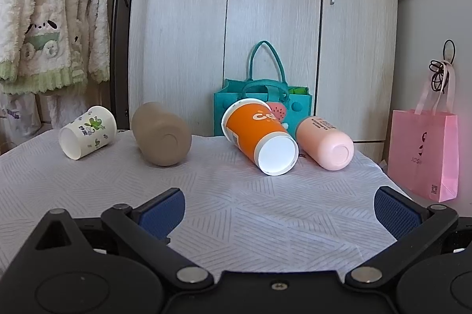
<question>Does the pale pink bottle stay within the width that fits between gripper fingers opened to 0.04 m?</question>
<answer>no</answer>
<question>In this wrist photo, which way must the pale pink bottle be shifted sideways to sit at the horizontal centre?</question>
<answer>left</answer>
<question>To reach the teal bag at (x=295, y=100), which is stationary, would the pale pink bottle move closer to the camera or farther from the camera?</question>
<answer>farther</answer>
